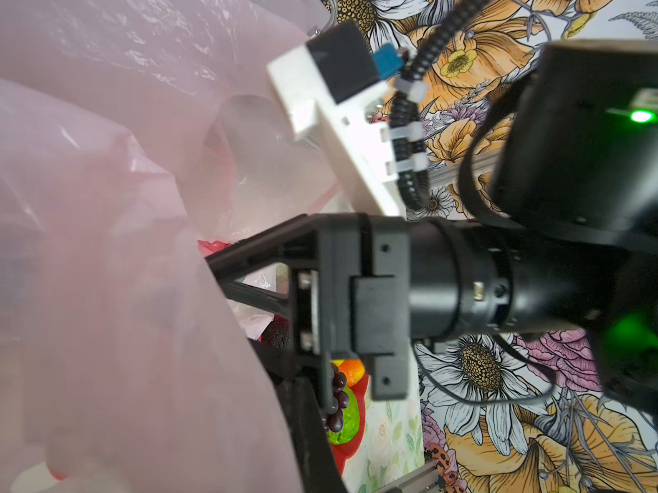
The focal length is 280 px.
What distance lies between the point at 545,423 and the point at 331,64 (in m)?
0.817

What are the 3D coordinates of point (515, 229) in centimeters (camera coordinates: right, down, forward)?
(8.6, -0.8, 14.1)

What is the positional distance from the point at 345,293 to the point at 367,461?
54.1cm

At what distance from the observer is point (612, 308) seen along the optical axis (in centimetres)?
14.2

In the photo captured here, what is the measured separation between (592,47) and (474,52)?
58.8cm

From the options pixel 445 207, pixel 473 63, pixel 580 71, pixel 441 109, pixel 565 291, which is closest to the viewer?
pixel 580 71

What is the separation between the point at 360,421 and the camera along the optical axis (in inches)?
16.94

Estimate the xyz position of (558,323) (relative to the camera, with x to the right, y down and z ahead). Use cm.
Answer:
(10.5, 3.3, 14.4)

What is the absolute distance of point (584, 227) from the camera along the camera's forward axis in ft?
0.388

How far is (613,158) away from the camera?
0.108m

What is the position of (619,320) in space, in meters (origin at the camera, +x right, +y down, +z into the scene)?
(0.127, 0.030, 0.140)

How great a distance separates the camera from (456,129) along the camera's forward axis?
2.477ft

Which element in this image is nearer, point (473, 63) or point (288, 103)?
point (288, 103)

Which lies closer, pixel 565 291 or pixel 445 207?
pixel 565 291

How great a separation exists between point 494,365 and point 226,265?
0.802m

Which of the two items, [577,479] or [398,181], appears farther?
[577,479]

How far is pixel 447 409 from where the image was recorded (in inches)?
30.10

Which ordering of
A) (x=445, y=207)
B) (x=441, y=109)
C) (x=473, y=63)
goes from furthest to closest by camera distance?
1. (x=445, y=207)
2. (x=441, y=109)
3. (x=473, y=63)

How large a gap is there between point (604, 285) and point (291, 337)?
0.468ft

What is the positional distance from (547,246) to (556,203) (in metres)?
0.028

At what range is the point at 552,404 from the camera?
659mm

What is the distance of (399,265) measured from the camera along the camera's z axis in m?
0.109

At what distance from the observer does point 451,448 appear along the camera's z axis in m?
0.738
